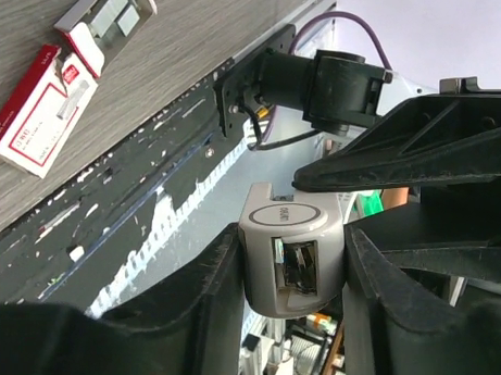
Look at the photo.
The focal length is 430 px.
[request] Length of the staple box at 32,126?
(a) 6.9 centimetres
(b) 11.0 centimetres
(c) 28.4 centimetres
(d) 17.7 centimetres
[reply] a
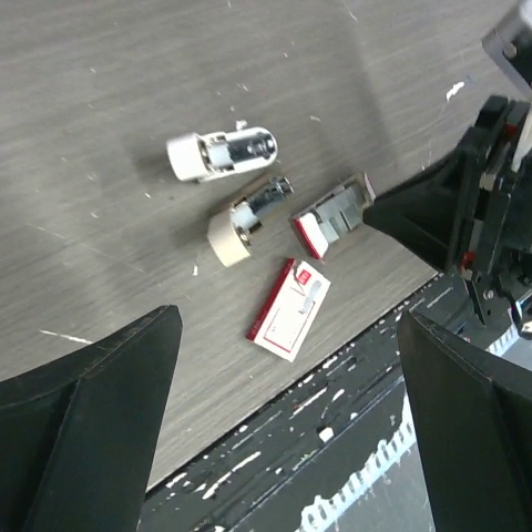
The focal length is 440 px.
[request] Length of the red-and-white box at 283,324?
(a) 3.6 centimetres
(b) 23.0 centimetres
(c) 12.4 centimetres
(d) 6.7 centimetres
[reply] d
